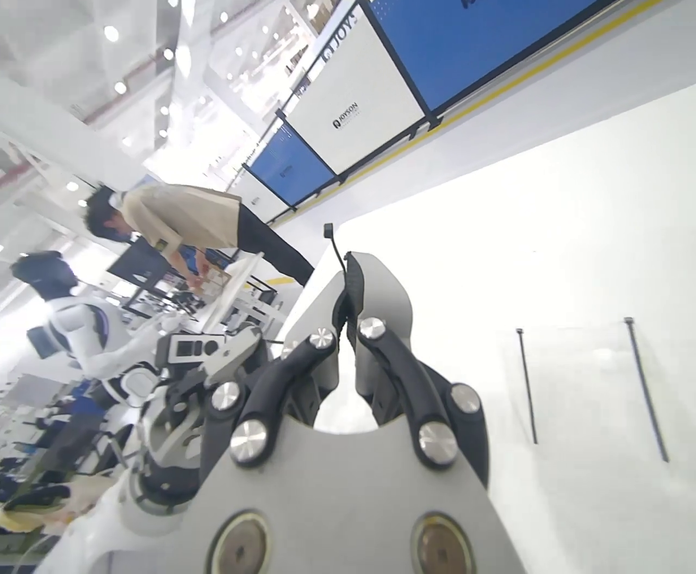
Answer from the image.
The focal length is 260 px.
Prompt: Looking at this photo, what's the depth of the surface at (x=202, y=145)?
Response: 188.6 in or so.

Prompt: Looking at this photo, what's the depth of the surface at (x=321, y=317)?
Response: 3.8 in or so.

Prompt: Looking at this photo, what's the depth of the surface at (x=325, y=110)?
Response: 96.8 in or so.

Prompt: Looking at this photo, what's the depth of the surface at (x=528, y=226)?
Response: 13.3 in or so.

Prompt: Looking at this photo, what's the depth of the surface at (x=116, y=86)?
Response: 151.1 in or so.

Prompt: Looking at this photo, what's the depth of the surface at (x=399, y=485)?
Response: 2.0 in or so.

